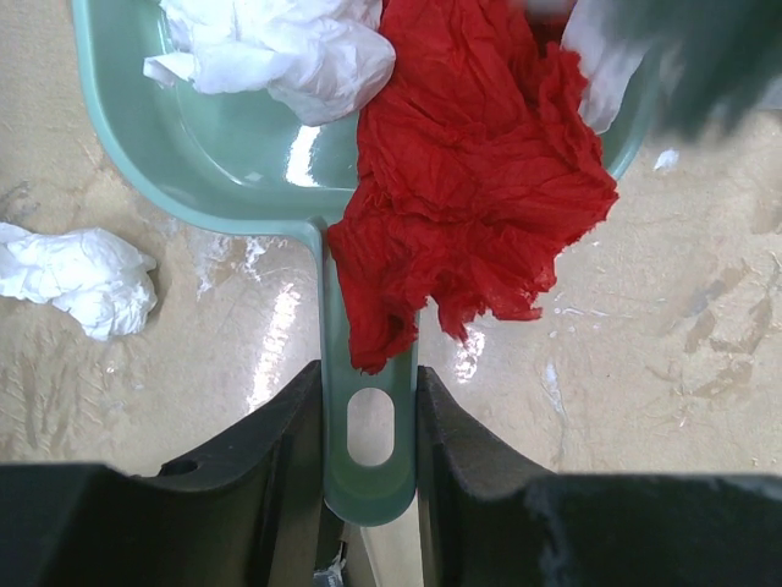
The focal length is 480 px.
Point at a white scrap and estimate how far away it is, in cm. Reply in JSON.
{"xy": [280, 49], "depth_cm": 9.4}
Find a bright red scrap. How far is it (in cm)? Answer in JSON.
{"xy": [477, 182], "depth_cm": 9.9}
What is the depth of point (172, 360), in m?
0.20
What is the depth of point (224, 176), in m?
0.15
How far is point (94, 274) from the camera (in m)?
0.16
